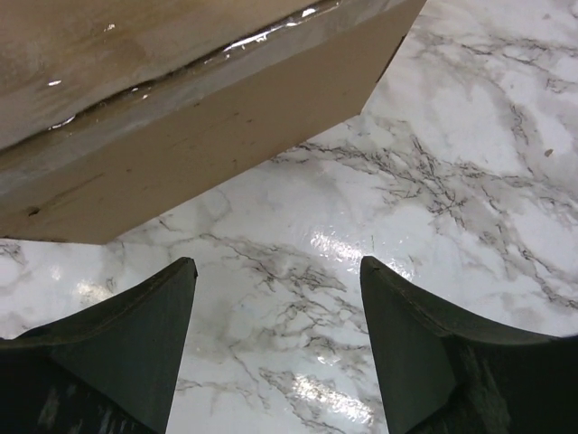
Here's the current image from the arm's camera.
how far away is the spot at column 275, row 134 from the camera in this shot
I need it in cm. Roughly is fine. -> 27
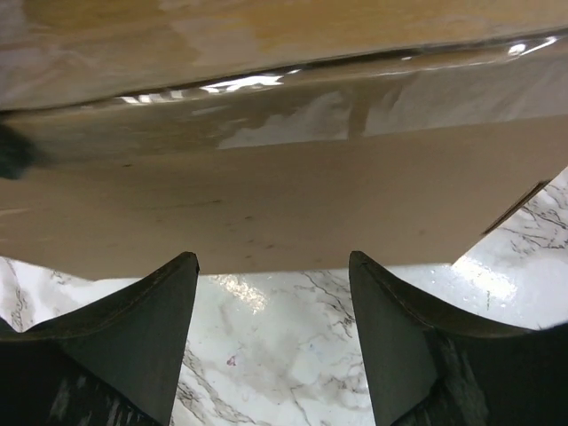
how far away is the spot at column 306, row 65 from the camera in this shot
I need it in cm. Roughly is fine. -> 7
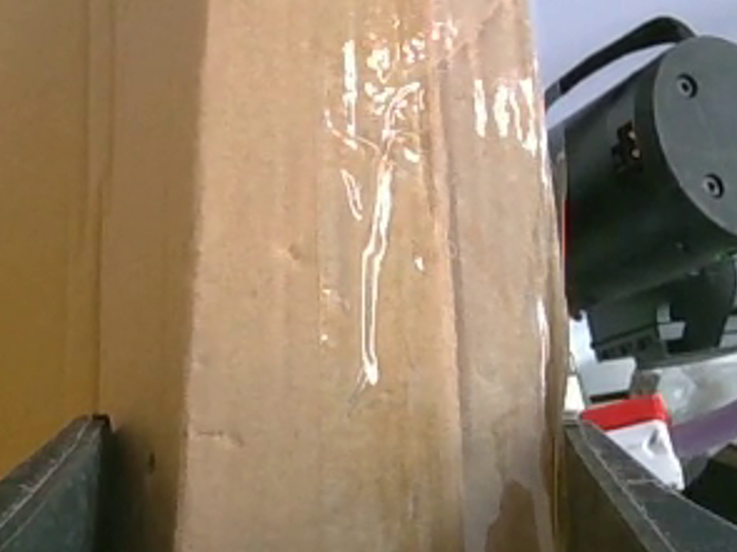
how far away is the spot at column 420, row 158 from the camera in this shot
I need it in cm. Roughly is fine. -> 13
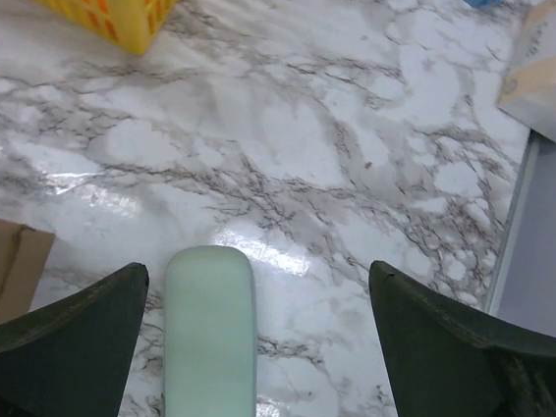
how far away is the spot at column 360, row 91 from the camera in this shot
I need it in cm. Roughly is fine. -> 41
